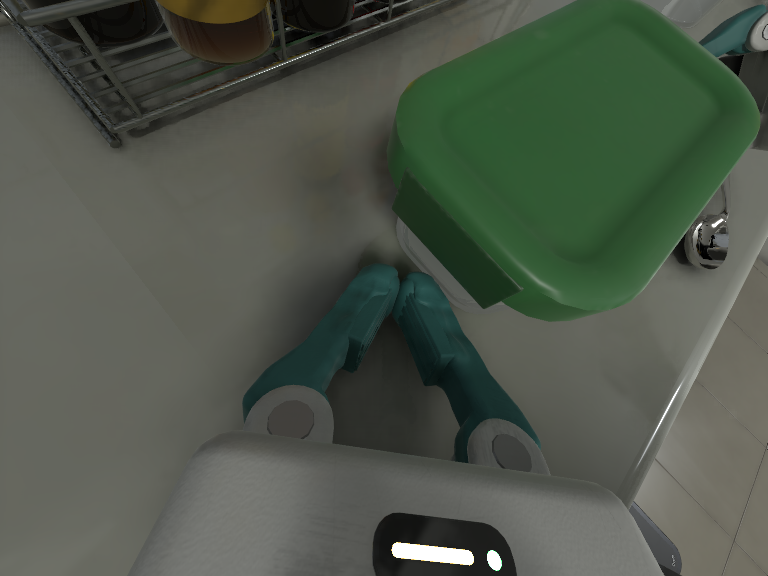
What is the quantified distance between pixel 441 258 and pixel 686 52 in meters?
0.159

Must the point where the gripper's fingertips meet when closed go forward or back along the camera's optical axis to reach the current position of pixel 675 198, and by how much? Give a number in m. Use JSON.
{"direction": "back", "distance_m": 0.024}

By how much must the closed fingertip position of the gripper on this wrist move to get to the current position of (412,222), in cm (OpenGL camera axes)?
(0.5, 2.3, 2.0)

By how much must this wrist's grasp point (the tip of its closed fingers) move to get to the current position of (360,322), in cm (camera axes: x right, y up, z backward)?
(-1.2, -1.1, 3.3)

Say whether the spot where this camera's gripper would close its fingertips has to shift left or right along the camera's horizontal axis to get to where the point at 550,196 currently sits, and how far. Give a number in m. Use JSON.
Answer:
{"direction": "right", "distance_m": 0.049}

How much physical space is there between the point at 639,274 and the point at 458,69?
87 mm

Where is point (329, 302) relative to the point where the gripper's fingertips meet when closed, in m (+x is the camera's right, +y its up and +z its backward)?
(-0.030, -0.007, -0.013)

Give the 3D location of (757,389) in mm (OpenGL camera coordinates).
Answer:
(1558, -423, -1220)

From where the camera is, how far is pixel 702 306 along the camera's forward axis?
178 millimetres

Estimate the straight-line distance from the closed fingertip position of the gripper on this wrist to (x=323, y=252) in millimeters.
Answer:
44

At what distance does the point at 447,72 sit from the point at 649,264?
8.8 centimetres

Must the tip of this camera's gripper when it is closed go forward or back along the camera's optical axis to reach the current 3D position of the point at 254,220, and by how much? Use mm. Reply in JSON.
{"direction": "forward", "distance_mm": 19}

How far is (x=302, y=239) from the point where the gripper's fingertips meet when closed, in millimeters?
55

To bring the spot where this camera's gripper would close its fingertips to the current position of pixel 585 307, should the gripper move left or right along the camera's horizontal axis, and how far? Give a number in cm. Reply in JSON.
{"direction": "right", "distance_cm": 5.0}

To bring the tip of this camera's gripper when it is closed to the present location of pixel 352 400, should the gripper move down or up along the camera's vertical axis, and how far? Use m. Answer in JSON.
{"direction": "down", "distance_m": 0.048}

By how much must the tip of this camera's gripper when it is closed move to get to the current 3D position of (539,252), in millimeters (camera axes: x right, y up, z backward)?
(38, 10, 42)

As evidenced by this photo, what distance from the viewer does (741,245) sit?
0.663 ft

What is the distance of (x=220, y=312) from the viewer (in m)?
0.126

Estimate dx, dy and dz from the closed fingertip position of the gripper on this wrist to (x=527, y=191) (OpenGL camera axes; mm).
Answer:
(41, 31, 30)

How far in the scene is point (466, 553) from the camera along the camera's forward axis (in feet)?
0.124
